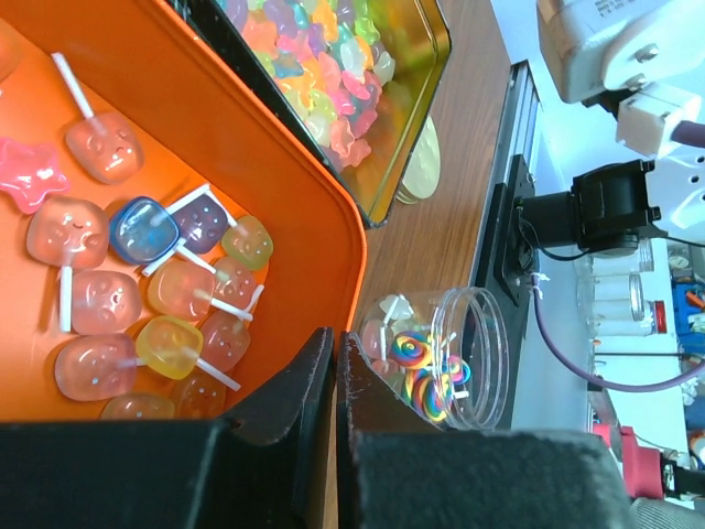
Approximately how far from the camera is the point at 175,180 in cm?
16.4

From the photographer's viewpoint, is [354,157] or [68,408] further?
[354,157]

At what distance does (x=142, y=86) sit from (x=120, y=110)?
0.018 m

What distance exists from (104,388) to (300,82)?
15.7 centimetres

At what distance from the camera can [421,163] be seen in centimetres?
31.9

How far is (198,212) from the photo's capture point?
167 millimetres

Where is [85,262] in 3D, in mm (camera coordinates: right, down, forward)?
(-88, -2, 136)

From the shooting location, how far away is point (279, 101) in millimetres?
151

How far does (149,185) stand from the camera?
157 millimetres

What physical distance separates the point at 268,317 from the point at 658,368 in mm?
2676

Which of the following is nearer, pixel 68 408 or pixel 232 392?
pixel 68 408

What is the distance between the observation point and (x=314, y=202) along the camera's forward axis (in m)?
0.164

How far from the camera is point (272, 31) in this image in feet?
0.651

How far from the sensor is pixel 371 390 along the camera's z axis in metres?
0.091

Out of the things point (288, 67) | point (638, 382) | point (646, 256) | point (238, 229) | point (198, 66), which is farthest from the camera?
point (638, 382)

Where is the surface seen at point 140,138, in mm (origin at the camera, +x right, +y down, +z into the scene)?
(-80, -47, 154)

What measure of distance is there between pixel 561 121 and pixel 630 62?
0.672m
